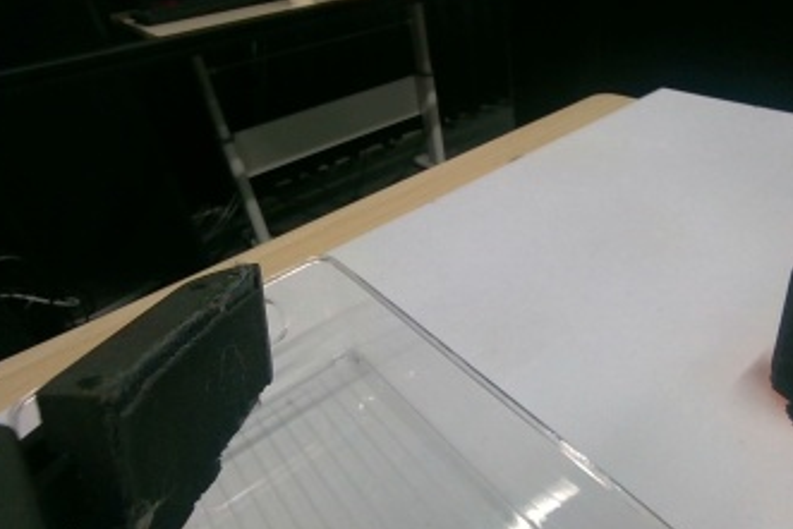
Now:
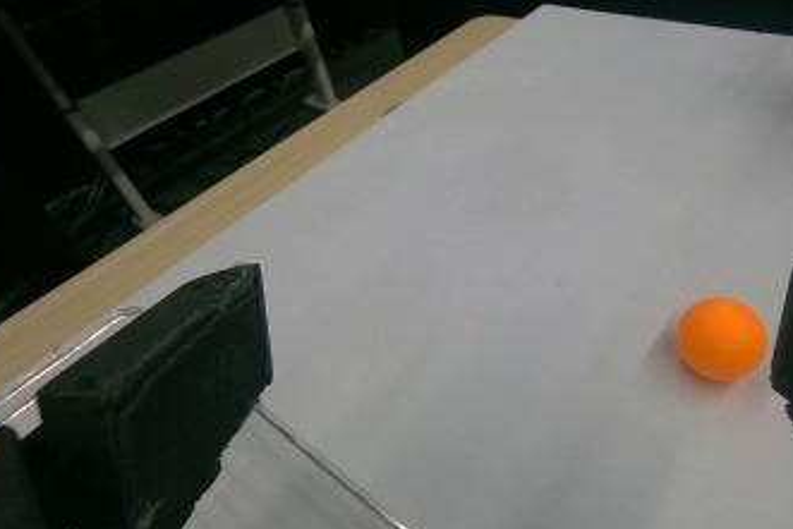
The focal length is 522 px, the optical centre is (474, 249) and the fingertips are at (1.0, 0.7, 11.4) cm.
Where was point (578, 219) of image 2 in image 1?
[683, 261]
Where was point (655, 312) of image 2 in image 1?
[751, 341]
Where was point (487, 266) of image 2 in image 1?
[595, 289]
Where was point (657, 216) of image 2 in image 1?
[759, 267]
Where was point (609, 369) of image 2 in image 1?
[704, 381]
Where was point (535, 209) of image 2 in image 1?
[643, 249]
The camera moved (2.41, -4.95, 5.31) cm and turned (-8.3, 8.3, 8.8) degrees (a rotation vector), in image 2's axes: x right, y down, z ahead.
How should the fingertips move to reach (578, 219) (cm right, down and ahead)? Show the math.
Match in image 1: (683, 261)
Lens distortion: small
With the camera's turn undone = (683, 261) rotated by (8.3, -8.3, -8.8) degrees = (595, 161)
Shift in y = 161 − 219 = -58 px
Pixels from centre = 161 − 249 = -88 px
Depth = (focal length × move down − pixels from centre × move ahead) ÷ shift = (522 × (-4.95) − (-88) × 5.31) ÷ (-58) = (-2583.9 − (-467.28)) ÷ (-58) = -2116.62 ÷ (-58) = 36.5 cm
Right of the camera = (x − centre x) × depth ÷ focal length = (578 − 474) × 36.5 ÷ 522 = 7.3 cm
Down from the camera = (y − centre y) × depth ÷ focal length = (219 − 249) × 36.5 ÷ 522 = -2.1 cm
From the fingertips = (right, down, depth) − fingertips = (7.3, -2.1, 36.5) − (1.0, 0.7, 11.4) = (6.3, -2.8, 25.1) cm
Between the fingers? no
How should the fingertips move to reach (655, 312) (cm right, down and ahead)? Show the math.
Match in image 1: (751, 341)
Lens distortion: small
With the camera's turn undone = (751, 341) rotated by (8.3, -8.3, -8.8) degrees = (663, 227)
Shift in y = 227 − 312 = -85 px
Pixels from centre = 227 − 249 = -22 px
Depth = (focal length × move down − pixels from centre × move ahead) ÷ shift = (522 × (-4.95) − (-22) × 5.31) ÷ (-85) = (-2583.9 − (-116.82)) ÷ (-85) = -2467.08 ÷ (-85) = 29.0 cm
Right of the camera = (x − centre x) × depth ÷ focal length = (655 − 474) × 29.0 ÷ 522 = 10.1 cm
Down from the camera = (y − centre y) × depth ÷ focal length = (312 − 249) × 29.0 ÷ 522 = 3.5 cm
From the fingertips = (right, down, depth) − fingertips = (10.1, 3.5, 29.0) − (1.0, 0.7, 11.4) = (9.1, 2.8, 17.6) cm
Between the fingers? no
